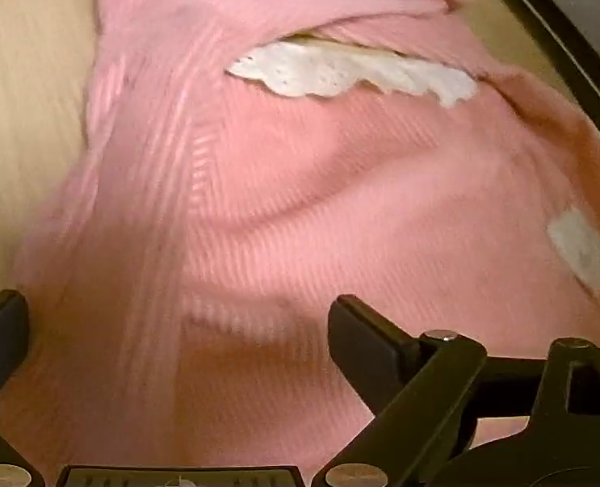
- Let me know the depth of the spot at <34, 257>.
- 17.9 cm.
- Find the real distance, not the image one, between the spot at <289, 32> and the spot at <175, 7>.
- Somewhere around 5.9 cm.
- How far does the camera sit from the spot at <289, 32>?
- Somewhere near 28.2 cm.
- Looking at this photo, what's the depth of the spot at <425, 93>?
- It's 32.3 cm away.
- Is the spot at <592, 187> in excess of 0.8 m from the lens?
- no
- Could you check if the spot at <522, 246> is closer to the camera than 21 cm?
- no
